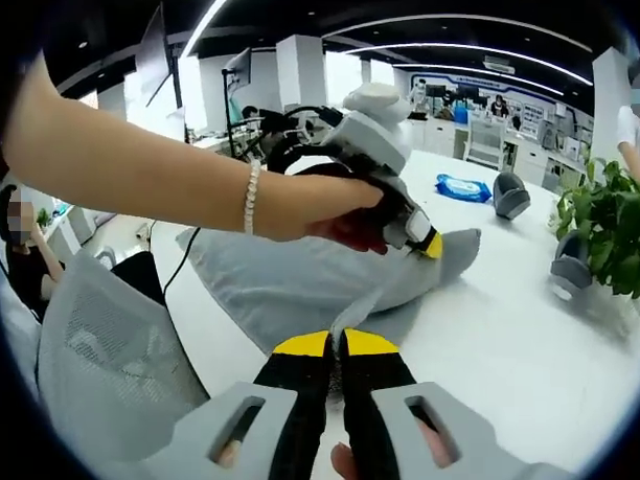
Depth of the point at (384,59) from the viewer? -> 514.4 cm.
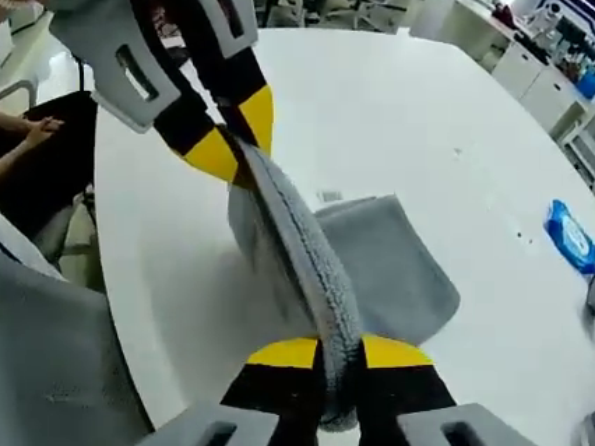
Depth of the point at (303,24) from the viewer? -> 188.8 cm.
